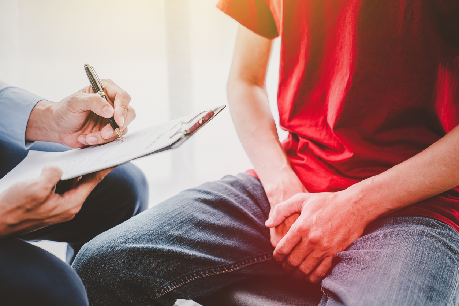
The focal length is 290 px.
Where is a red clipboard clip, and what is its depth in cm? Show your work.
Location: (199, 123)
Edges: (185, 135), (213, 111)
Span in pixels = √((213 − 185)² + (135 − 111)²) = 37 px
Real span ≈ 6.5 cm
Depth = focal length × real span / span in pixels = 290 × 6.5 / 37 = 50.9 cm
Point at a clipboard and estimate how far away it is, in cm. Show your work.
Location: (188, 128)
Edges: (138, 157), (225, 105)
Span in pixels = √((225 − 138)² + (157 − 105)²) = 101 px
Real span ≈ 17.0 cm
Depth = focal length × real span / span in pixels = 290 × 17.0 / 101 = 48.8 cm
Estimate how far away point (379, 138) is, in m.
0.66
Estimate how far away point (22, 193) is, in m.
0.46
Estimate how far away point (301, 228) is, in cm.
58.2
